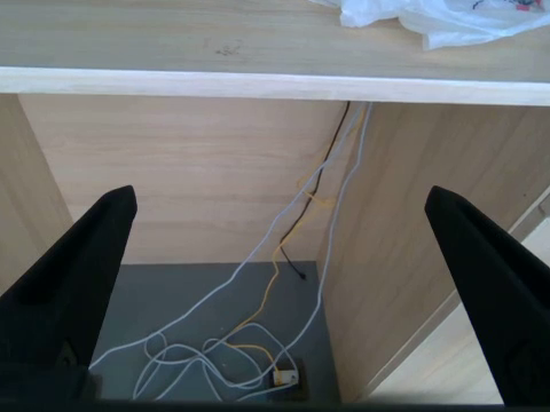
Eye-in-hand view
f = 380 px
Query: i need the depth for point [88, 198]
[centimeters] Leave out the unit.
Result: 101.1
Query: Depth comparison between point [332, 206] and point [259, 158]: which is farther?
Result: point [332, 206]
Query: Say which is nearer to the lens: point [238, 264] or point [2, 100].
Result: point [2, 100]
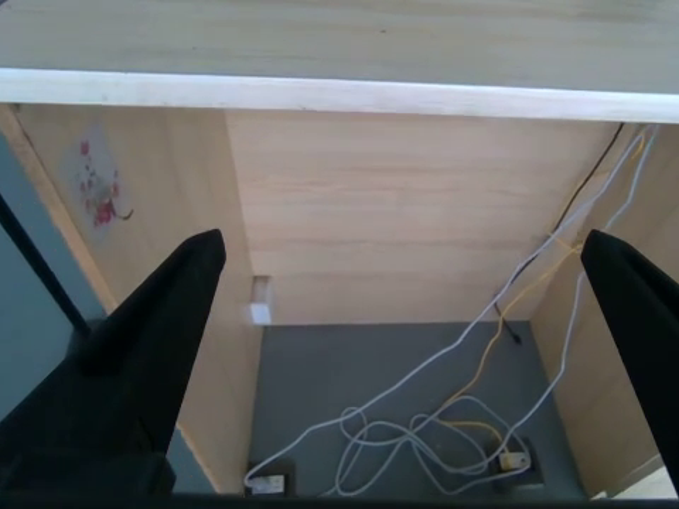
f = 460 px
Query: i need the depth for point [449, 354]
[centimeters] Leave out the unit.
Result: 122.1
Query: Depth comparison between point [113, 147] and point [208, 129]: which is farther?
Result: point [208, 129]
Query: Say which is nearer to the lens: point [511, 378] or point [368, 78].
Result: point [368, 78]
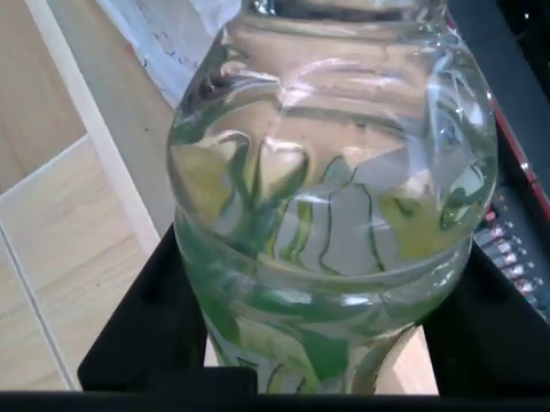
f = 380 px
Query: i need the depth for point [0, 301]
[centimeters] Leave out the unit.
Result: 36.1
